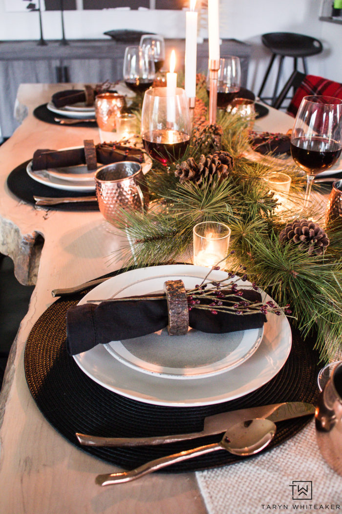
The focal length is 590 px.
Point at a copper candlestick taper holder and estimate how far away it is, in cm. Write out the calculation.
Position in the image: (213, 89)
Opposite edges: (212, 123), (214, 59)
Size in the image = √((214 - 212)² + (123 - 59)²) = 64 px
Physical size ≈ 13.0 cm
Depth = focal length · physical size / size in the image = 590 · 13.0 / 64 = 119.8 cm
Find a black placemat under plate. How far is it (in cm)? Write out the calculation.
Position in the image: (141, 417)
Opposite edges: (30, 388), (309, 417)
Size in the image = √((309 - 30)² + (417 - 388)²) = 281 px
Physical size ≈ 33.9 cm
Depth = focal length · physical size / size in the image = 590 · 33.9 / 281 = 71.2 cm
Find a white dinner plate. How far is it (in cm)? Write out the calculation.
Position in the image: (183, 388)
Opposite edges: (74, 356), (281, 366)
Size in the image = √((281 - 74)² + (366 - 356)²) = 207 px
Physical size ≈ 25.5 cm
Depth = focal length · physical size / size in the image = 590 · 25.5 / 207 = 72.7 cm
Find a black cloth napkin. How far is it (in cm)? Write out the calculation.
Position in the image: (146, 320)
Opposite edges: (68, 327), (263, 315)
Size in the image = √((263 - 68)² + (327 - 315)²) = 195 px
Physical size ≈ 24.7 cm
Depth = focal length · physical size / size in the image = 590 · 24.7 / 195 = 74.7 cm
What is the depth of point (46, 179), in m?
1.26
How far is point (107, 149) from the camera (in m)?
1.30
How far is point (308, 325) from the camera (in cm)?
80.4
